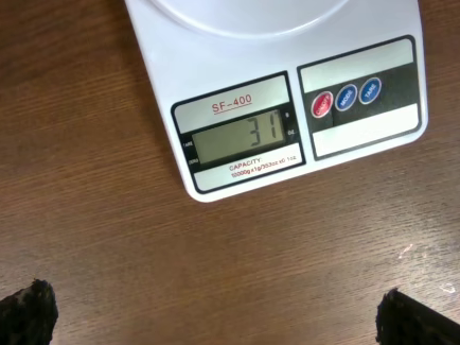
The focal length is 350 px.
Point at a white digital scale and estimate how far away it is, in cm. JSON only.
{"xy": [287, 71], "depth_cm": 19.0}
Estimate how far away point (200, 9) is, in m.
0.175
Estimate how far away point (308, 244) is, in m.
0.234
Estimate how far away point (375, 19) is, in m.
0.186
